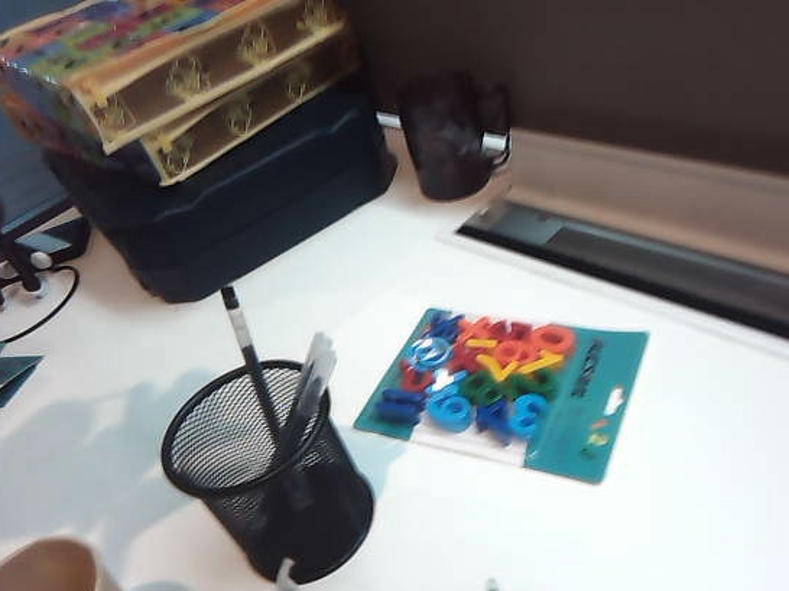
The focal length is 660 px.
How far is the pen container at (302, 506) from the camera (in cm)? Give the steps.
Actual size ≈ 12.8 cm
Edge pixels: (202, 389), (356, 550)
Size in the image = √((356 − 202)² + (550 − 389)²) = 223 px
Depth = focal length × actual size ÷ size in the image = 660 × 12.8 ÷ 223 = 37.9 cm
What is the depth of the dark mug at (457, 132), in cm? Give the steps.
Actual size ≈ 11.3 cm
Edge pixels: (447, 73), (468, 194)
Size in the image = √((468 − 447)² + (194 − 73)²) = 123 px
Depth = focal length × actual size ÷ size in the image = 660 × 11.3 ÷ 123 = 60.6 cm
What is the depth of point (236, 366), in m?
0.539
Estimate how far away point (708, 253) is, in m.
0.518
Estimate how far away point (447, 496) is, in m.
0.403
